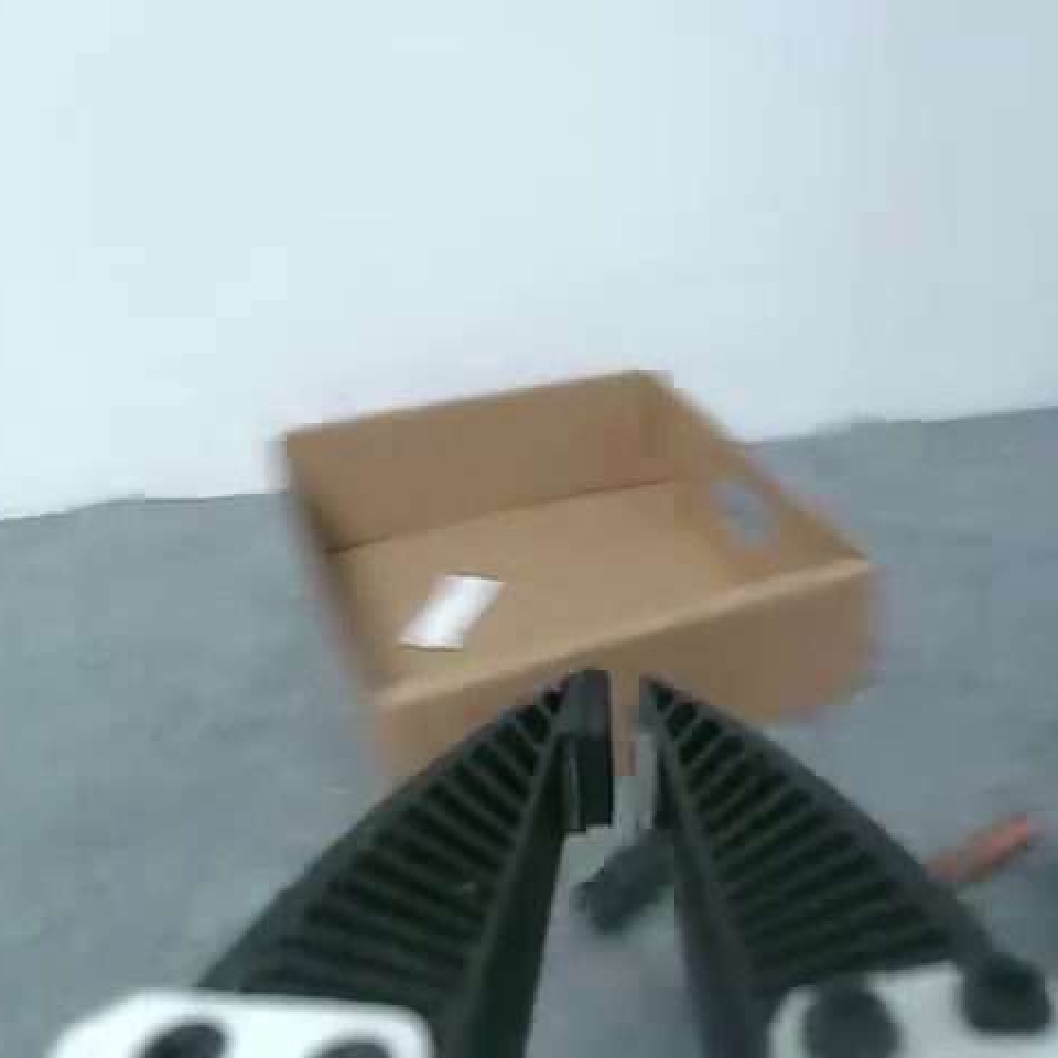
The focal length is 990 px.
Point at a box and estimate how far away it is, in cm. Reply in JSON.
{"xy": [697, 649], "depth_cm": 34.5}
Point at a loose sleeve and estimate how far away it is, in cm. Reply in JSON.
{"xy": [622, 884], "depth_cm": 31.1}
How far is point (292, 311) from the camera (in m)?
0.478
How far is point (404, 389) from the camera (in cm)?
51.7
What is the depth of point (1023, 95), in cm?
54.6
